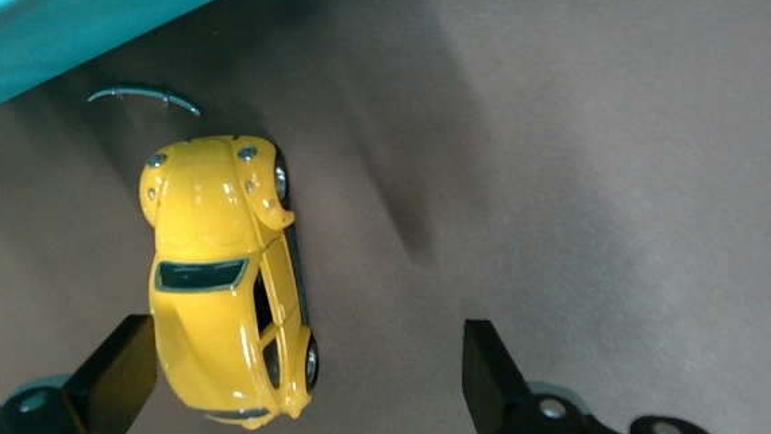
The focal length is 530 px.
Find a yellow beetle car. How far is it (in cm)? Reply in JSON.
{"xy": [235, 341], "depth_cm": 15.9}
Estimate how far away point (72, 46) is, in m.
0.140
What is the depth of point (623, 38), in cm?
15.4
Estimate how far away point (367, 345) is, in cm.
19.2
